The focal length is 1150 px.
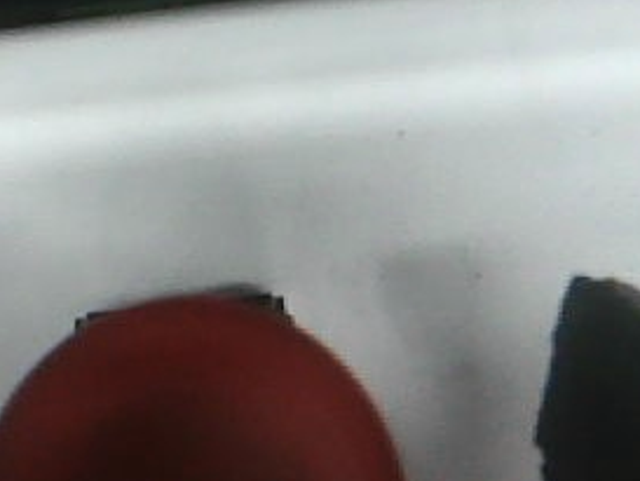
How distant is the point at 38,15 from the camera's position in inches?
7.12

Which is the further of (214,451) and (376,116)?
(376,116)

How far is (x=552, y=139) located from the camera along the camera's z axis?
0.188 meters

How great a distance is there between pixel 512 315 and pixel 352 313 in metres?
0.024

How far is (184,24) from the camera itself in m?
0.184

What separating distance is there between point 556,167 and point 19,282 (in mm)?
86

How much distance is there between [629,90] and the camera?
190mm

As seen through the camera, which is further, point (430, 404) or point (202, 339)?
point (430, 404)

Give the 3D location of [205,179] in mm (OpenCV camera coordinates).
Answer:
(-18, -9, 182)

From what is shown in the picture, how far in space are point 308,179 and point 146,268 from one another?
29 mm

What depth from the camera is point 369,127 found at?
18.5 cm

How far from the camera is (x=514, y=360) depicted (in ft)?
0.604

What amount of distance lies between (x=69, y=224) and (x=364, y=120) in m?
0.050

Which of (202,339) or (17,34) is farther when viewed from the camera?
(17,34)

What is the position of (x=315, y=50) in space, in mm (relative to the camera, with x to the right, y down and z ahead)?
(-1, -31, 185)

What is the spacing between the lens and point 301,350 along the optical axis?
0.108 meters

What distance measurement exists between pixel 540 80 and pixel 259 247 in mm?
53

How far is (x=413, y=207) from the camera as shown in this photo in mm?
185

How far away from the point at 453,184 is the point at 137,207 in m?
0.050

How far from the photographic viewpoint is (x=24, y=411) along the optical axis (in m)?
0.106

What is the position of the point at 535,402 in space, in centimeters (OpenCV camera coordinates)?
(3.2, 2.4, 18.3)
